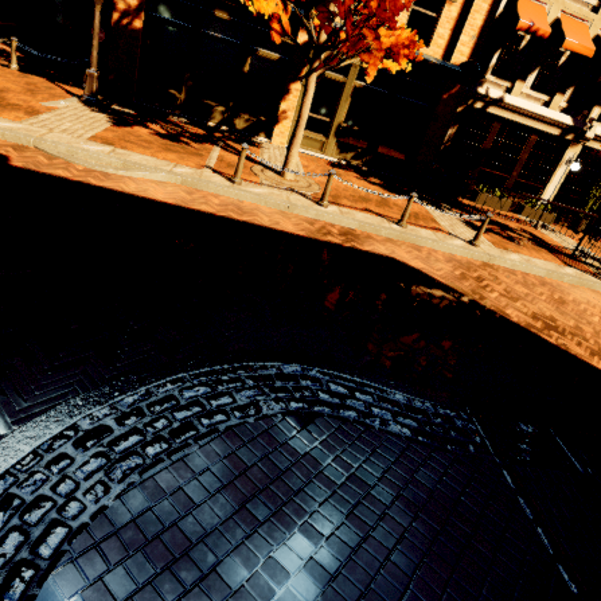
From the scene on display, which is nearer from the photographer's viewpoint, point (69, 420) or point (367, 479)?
point (69, 420)

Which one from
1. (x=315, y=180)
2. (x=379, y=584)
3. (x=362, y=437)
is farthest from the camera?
(x=315, y=180)

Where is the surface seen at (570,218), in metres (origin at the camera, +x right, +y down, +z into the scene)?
(11.07, -3.40, 17.18)

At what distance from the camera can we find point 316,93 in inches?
539

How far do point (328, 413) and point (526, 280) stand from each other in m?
7.67

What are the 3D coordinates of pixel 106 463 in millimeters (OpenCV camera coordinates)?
(-1381, 1151, 3191)

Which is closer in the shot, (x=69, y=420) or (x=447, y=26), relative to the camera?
(x=69, y=420)

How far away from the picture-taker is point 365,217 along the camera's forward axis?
9949 mm

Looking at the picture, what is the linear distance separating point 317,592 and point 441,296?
571 cm

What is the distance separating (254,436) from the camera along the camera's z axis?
12.5ft

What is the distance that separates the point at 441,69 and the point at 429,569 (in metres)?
14.2

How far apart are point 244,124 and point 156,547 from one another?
44.0ft

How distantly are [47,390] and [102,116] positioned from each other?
9580 mm

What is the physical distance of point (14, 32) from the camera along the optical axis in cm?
1956

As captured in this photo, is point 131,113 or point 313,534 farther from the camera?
point 131,113

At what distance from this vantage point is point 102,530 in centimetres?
284

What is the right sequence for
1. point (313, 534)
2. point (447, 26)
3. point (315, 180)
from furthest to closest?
point (447, 26) → point (315, 180) → point (313, 534)

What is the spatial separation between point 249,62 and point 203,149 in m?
4.18

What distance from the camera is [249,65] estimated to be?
13.1m

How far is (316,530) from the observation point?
3.19 meters

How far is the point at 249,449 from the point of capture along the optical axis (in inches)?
144

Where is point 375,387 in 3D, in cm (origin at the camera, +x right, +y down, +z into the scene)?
(82, 93, 471)

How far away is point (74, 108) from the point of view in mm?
10754
